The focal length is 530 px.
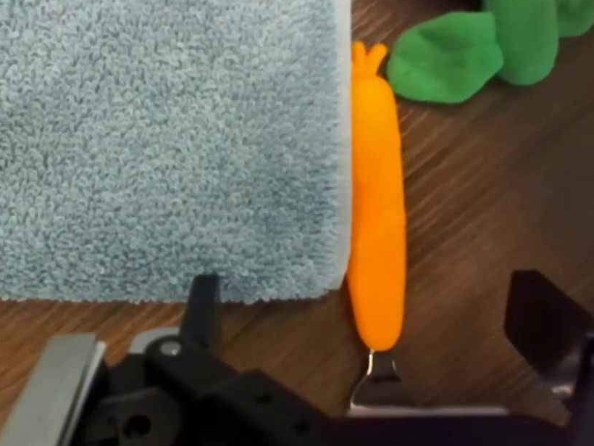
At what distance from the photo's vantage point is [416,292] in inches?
7.54

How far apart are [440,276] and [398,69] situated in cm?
7.3

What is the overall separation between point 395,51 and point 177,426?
0.132 metres

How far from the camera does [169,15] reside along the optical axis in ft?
0.511

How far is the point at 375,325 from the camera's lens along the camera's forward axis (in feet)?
0.601

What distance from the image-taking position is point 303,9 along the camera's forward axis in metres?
0.159

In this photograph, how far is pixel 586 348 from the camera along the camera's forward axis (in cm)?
12.8

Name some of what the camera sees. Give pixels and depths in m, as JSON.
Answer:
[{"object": "fork", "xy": [377, 211], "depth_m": 0.177}, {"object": "folded towel", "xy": [100, 132], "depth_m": 0.155}]

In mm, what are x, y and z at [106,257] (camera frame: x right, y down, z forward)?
(-57, 10, 157)

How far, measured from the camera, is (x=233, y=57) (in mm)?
159

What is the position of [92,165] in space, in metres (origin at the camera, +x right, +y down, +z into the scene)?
(-0.060, -0.017, 0.155)

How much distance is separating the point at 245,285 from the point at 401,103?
0.082 m

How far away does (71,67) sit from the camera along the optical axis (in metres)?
0.153

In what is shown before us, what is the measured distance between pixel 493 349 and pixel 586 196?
64 millimetres

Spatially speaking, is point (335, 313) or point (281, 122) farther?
point (335, 313)

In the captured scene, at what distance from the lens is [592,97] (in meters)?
0.193

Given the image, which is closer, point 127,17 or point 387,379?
point 127,17
